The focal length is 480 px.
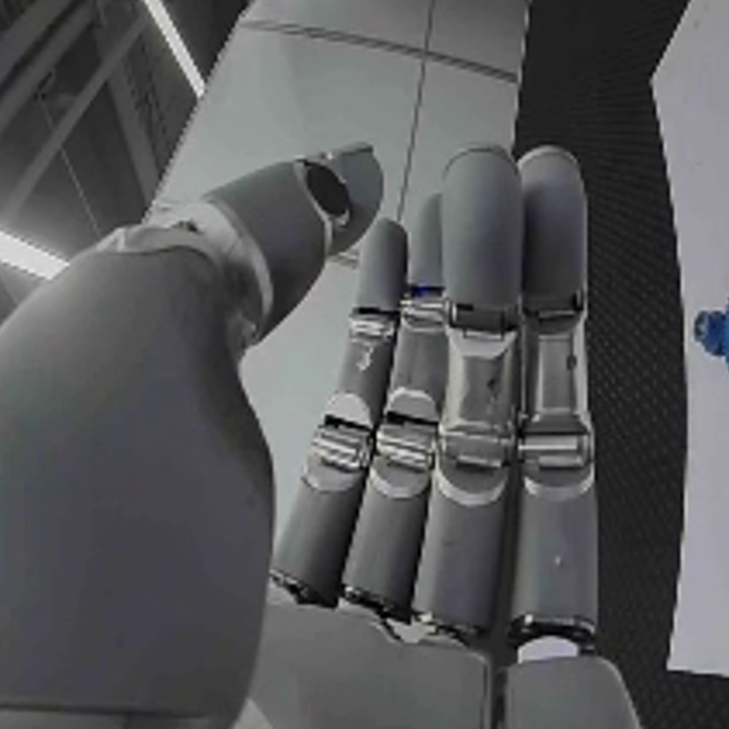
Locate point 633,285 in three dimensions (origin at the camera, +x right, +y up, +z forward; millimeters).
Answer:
(243, 52, 393)

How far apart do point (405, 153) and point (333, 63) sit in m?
0.494

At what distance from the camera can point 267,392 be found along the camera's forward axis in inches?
47.15

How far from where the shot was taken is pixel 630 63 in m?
0.428

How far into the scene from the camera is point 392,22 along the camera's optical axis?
196.4 centimetres

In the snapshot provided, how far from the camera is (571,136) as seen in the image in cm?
60.5

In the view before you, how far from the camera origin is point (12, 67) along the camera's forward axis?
1.611 metres

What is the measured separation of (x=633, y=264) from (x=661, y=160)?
0.077 metres

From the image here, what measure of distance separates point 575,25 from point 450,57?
145.2 cm

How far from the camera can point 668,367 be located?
1.052 ft

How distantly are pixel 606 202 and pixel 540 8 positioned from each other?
0.565 metres

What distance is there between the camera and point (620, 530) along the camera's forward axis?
34.2 cm

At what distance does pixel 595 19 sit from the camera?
536 millimetres

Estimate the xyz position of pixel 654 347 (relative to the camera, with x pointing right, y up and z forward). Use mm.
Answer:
(231, 8, 346)

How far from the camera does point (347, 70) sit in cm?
182.4

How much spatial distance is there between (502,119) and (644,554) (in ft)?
5.835

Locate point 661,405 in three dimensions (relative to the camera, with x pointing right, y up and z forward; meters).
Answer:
(0.222, -0.026, 0.322)
